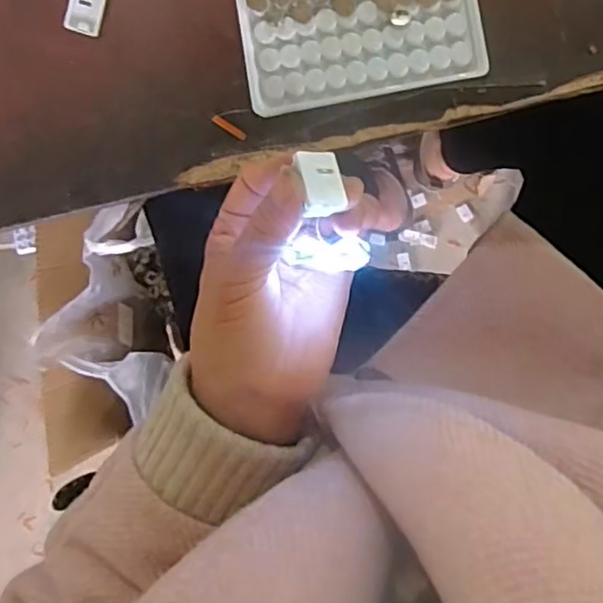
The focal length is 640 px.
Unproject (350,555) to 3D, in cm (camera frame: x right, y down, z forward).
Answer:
(2.0, 9.0, 26.2)

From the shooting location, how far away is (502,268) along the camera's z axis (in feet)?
1.364

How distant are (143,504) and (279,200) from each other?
0.528 ft

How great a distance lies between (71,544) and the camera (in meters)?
0.353

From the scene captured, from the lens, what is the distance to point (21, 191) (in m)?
0.383

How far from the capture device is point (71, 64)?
365 millimetres

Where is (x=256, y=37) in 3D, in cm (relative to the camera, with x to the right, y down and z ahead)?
(-2.5, -15.0, 33.8)

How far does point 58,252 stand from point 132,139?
21.96 inches

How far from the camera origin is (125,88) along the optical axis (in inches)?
14.32

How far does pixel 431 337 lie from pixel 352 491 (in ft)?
0.499

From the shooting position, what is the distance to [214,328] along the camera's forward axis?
0.950ft

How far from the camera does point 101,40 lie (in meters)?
0.361

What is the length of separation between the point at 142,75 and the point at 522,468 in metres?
0.284

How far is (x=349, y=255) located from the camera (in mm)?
288

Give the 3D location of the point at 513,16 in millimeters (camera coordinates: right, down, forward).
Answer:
(117, -158, 319)

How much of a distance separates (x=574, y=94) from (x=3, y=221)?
0.339m

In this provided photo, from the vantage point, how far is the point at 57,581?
0.351 metres

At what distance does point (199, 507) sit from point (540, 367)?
0.726 feet
